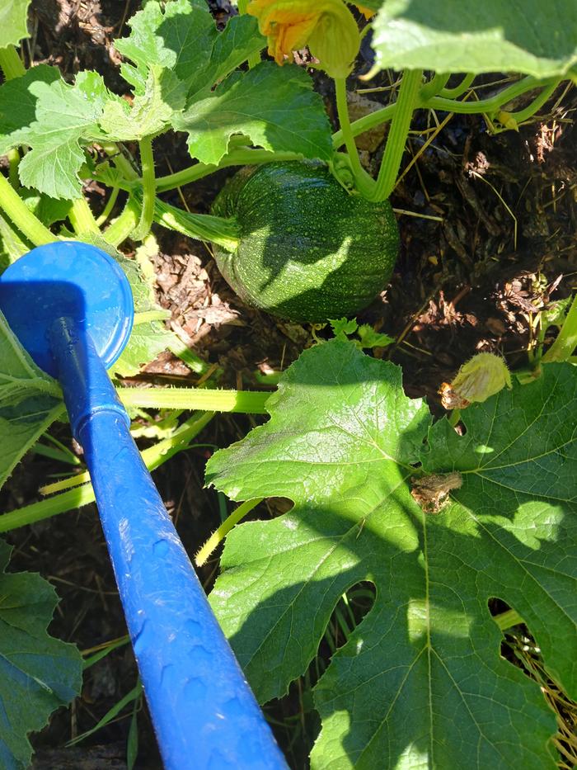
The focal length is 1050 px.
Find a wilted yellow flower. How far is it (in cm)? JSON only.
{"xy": [476, 381], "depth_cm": 87.0}
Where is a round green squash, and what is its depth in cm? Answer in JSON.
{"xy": [304, 243], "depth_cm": 102.4}
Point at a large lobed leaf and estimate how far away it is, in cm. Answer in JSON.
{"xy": [260, 115], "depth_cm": 82.0}
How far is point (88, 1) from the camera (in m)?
1.164
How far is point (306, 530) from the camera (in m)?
0.848
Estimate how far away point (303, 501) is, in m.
0.855
